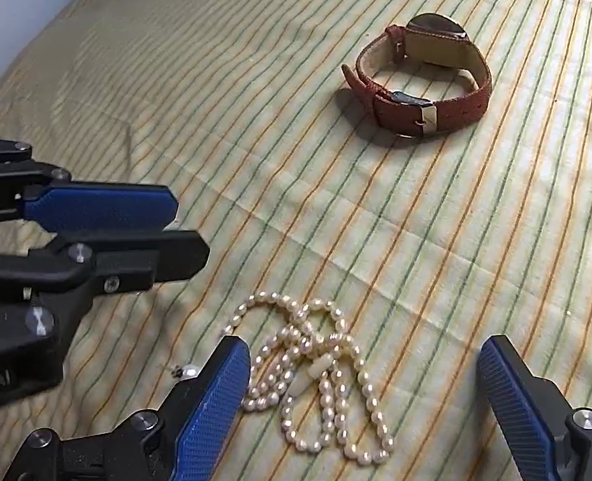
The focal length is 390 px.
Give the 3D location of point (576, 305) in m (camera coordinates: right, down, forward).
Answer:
(0.092, 0.022, 0.105)

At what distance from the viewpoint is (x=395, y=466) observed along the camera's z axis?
0.10m

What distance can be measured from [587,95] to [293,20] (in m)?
0.16

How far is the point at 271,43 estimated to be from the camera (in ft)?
0.65

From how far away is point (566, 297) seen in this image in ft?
0.35

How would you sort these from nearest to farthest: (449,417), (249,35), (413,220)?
(449,417) → (413,220) → (249,35)

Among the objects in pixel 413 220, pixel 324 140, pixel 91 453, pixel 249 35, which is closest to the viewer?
pixel 91 453

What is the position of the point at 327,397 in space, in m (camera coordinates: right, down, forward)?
(0.009, 0.050, 0.117)

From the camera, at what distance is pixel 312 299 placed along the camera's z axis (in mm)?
134

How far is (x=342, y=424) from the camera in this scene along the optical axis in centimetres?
11.3

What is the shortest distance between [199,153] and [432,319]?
12.5 cm

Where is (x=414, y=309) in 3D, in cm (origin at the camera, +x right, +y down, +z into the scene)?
(3.8, 2.3, 12.2)

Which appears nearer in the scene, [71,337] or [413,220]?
[71,337]

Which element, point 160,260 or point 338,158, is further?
point 338,158

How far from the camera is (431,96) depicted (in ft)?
0.51

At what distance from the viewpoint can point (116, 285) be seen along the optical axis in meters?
0.10

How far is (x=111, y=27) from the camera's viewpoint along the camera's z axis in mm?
265

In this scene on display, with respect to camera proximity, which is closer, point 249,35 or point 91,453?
point 91,453

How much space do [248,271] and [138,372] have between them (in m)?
0.06

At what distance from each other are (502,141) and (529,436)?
0.11m

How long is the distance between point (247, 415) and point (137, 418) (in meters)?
0.05

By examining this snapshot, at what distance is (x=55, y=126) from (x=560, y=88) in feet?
0.99

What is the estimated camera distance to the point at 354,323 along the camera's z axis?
0.414 feet
